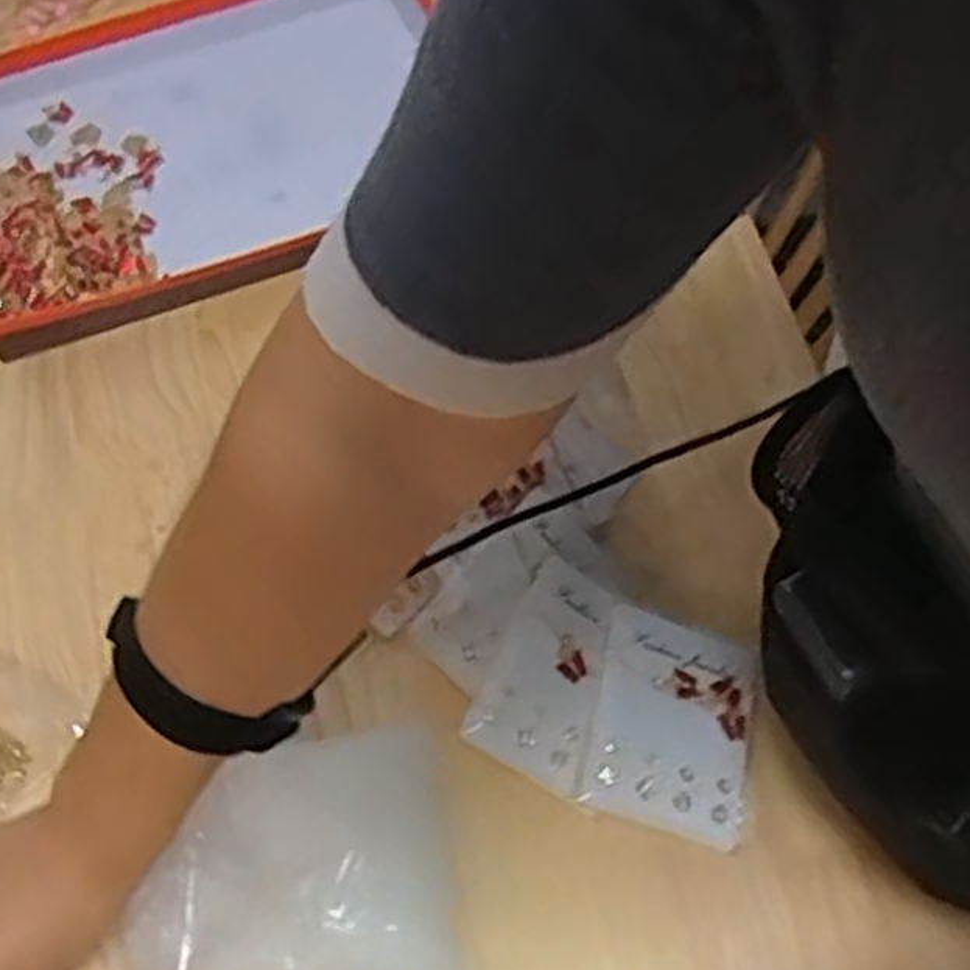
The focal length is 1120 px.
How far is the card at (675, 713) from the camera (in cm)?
55.3
